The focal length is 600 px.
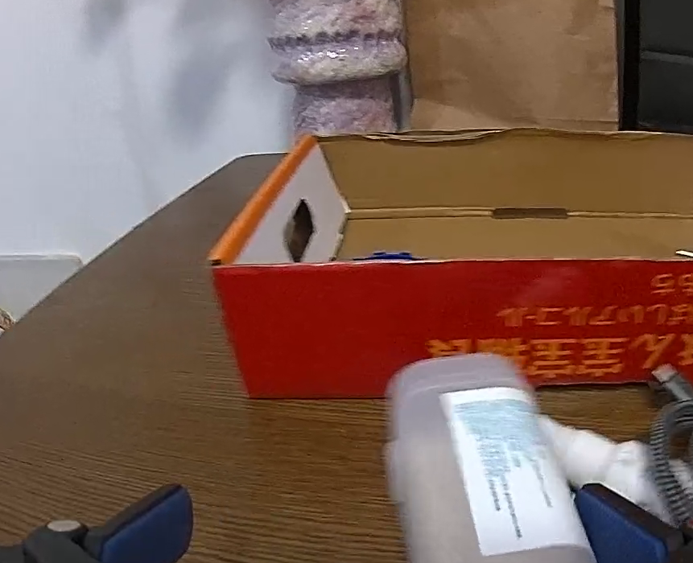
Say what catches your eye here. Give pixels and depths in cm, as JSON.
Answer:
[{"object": "bench", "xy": [25, 417], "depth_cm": 29.1}, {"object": "frosted bottle", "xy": [488, 505], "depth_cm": 11.8}]

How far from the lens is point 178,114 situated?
762 mm

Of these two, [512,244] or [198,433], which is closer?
[198,433]

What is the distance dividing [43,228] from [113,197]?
186 millimetres

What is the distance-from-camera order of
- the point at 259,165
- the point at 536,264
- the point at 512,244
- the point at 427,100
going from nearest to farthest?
the point at 536,264 < the point at 512,244 < the point at 427,100 < the point at 259,165

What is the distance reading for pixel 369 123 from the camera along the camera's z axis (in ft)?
1.933

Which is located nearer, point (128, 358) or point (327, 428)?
point (327, 428)

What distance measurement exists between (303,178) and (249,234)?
4.51 inches

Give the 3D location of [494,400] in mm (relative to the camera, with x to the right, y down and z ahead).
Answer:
(39, 31, 153)

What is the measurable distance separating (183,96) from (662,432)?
0.718 m

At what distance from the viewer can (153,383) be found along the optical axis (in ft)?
1.002

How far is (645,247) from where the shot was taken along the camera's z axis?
1.286ft

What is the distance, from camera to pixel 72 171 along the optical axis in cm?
85.9

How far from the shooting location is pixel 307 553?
0.199 m

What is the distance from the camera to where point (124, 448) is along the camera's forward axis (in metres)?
0.260

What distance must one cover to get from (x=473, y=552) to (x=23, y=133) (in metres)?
0.972

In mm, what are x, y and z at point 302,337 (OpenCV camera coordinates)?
(-19, 24, 260)

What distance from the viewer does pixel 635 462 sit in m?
0.174
